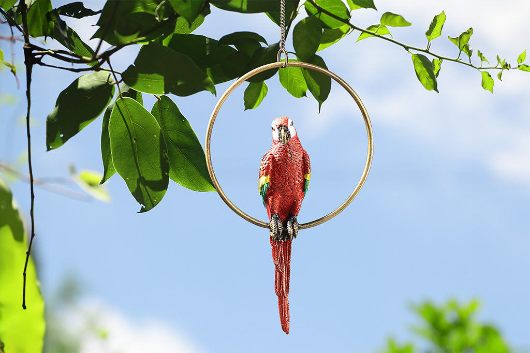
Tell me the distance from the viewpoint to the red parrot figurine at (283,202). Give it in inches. 40.6 inches.
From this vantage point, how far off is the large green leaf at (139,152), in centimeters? 98.2 centimeters.
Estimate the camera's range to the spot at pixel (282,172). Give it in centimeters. 104.7 centimeters.
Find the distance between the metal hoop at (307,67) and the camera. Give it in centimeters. 99.7 centimeters.
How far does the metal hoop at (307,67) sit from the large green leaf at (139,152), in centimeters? 26.0 centimeters.
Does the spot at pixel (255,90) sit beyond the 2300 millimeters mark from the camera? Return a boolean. False
